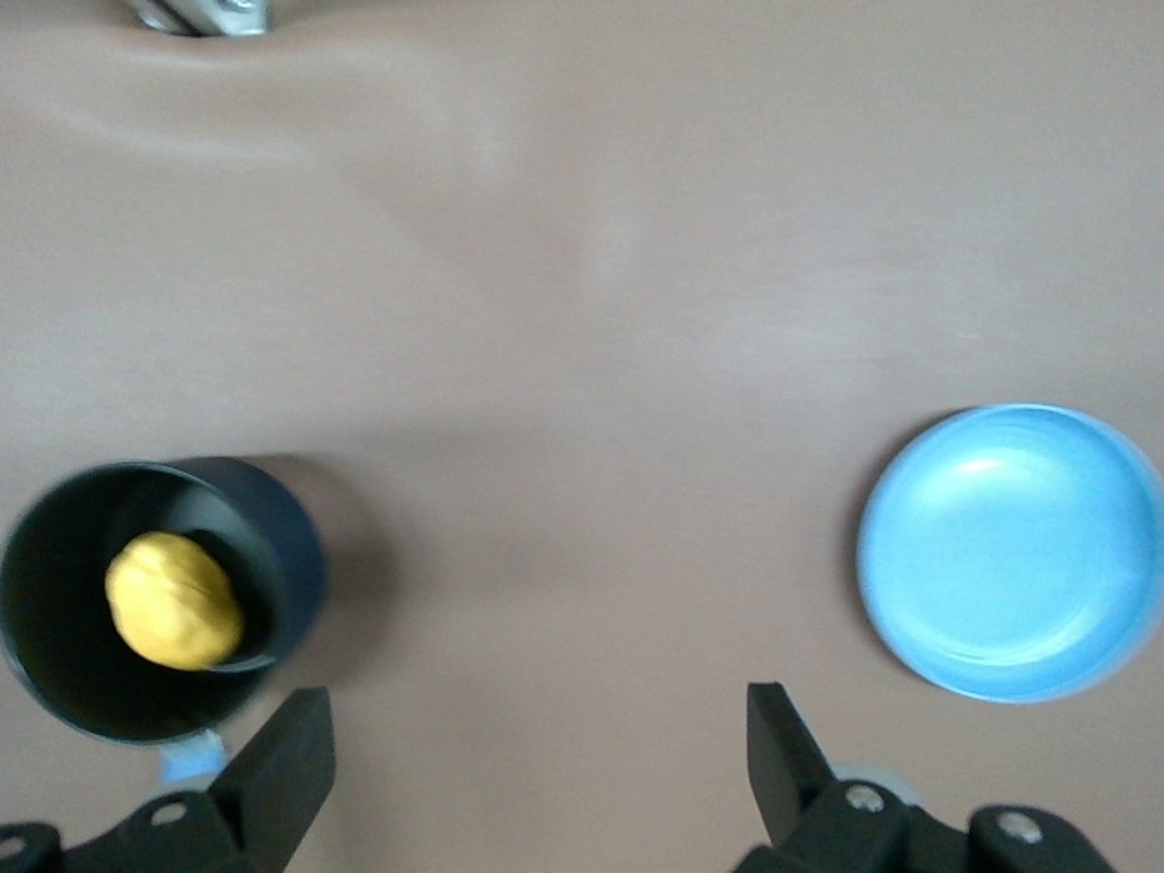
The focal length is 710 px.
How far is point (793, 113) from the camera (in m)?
0.46
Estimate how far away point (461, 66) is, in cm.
46.0
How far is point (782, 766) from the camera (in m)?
0.12
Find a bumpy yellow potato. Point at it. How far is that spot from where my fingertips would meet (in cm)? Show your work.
Where the fingertips would meet: pixel (540, 695), depth ≈ 16.4 cm
Bumpy yellow potato: pixel (171, 599), depth ≈ 42.0 cm
Forward = object depth - fingertip depth = 42.0 - 16.4 = 25.6 cm
Right of the fingertips ≈ -23.9 cm
Down from the fingertips ≈ 3.6 cm
Straight-line distance = sqrt(forward^2 + right^2 + down^2) = sqrt(25.6^2 + (-23.9)^2 + 3.6^2) = 35.2 cm
